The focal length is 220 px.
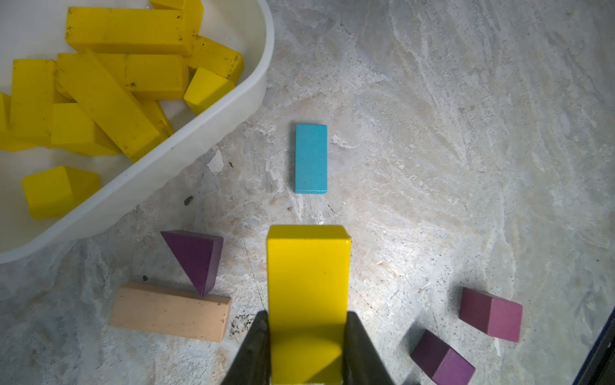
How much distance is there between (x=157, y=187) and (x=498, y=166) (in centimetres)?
33.3

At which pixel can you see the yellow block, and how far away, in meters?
(307, 273), 0.074 meters

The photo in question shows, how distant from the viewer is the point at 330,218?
208 mm

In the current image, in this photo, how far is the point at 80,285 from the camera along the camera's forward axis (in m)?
0.184

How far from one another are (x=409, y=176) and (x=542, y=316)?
189 mm

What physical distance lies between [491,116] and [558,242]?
0.142 metres

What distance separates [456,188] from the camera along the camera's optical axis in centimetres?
22.2

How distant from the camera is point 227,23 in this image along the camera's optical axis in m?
0.208

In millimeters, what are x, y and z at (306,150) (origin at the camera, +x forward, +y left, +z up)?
(196, -3, 38)

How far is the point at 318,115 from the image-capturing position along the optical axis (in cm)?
21.6

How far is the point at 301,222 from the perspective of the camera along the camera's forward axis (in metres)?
0.204

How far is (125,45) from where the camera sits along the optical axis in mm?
176

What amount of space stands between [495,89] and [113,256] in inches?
16.20

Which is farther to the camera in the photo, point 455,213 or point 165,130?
point 455,213

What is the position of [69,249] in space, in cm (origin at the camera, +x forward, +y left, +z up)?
(18.5, 20.1, -4.3)

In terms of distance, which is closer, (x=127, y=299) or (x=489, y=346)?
(x=127, y=299)

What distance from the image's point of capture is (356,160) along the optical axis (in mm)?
215
